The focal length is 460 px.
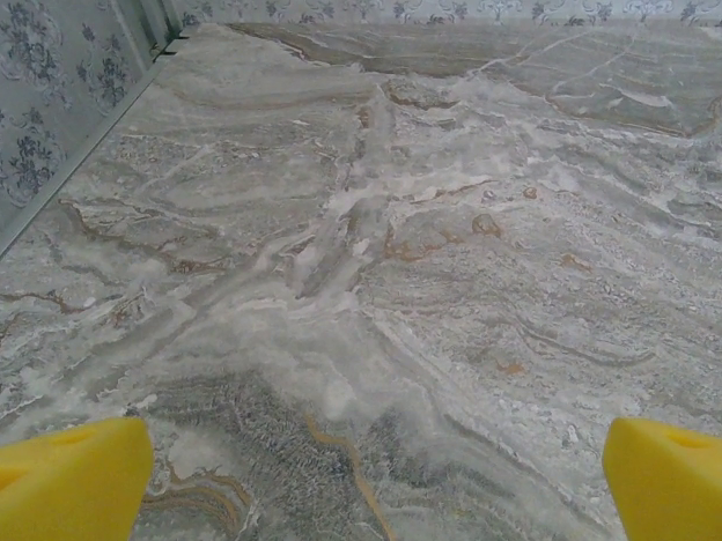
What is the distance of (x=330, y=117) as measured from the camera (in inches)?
11.30

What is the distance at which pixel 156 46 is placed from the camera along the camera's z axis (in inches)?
16.85

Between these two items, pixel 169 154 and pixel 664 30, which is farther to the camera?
pixel 664 30

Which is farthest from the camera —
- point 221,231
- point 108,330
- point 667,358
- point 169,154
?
point 169,154

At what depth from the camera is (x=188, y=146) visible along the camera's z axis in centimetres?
27.8

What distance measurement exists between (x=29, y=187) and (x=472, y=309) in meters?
0.323

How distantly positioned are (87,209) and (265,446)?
173 mm

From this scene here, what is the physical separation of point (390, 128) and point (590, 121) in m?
0.119

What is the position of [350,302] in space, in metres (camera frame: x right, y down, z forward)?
(-0.005, 0.014, 0.195)

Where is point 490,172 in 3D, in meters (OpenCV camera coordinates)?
(0.069, -0.053, 0.243)

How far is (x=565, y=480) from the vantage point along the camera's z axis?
0.145 m

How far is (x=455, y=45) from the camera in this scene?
33.7 centimetres

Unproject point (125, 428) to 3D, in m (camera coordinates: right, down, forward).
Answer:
(-0.045, 0.030, 0.086)

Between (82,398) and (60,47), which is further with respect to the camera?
(60,47)

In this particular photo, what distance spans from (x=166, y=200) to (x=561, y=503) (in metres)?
0.229

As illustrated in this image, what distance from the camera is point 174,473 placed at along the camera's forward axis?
15.5 centimetres

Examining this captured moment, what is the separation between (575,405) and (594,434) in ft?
0.036

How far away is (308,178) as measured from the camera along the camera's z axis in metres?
0.250

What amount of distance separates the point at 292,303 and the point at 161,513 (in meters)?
0.089

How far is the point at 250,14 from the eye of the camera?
1.365ft

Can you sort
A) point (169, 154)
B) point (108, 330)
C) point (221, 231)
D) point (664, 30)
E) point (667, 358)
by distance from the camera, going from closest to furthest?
1. point (667, 358)
2. point (108, 330)
3. point (221, 231)
4. point (169, 154)
5. point (664, 30)

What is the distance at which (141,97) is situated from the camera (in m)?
0.318
